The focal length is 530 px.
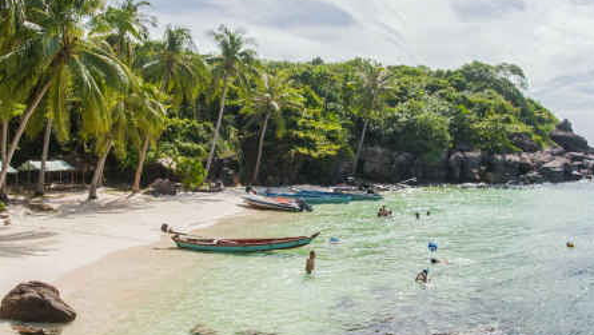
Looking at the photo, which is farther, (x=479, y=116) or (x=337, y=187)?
(x=479, y=116)

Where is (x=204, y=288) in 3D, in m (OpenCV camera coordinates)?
(-2.63, 3.35, 14.70)

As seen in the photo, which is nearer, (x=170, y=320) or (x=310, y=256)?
(x=170, y=320)

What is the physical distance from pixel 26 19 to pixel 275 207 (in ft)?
59.3

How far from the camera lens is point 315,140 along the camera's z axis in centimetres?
4970

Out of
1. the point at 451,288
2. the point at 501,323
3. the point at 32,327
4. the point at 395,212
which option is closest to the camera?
the point at 32,327

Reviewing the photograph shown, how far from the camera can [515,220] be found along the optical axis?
32623mm

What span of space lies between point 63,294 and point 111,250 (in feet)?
17.8

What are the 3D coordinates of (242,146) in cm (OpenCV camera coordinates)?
(-535, -204, 4942)

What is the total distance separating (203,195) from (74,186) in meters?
8.81

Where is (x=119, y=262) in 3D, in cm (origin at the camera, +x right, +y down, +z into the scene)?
(-582, 306, 1685)

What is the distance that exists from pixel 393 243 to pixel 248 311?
11.8 meters

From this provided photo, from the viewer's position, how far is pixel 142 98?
2996cm

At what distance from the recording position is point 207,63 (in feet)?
135

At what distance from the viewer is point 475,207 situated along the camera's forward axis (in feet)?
128

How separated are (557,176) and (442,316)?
59.3 meters

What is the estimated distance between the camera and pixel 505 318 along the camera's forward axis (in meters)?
14.1

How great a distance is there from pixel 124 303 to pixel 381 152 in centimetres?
4565

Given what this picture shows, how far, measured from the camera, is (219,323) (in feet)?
39.6

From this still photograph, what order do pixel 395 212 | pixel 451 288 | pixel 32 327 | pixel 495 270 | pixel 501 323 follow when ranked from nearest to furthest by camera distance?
pixel 32 327
pixel 501 323
pixel 451 288
pixel 495 270
pixel 395 212

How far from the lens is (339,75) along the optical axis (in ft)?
207

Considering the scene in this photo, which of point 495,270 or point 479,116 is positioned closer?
point 495,270

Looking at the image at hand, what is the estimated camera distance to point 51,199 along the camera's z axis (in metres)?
28.6
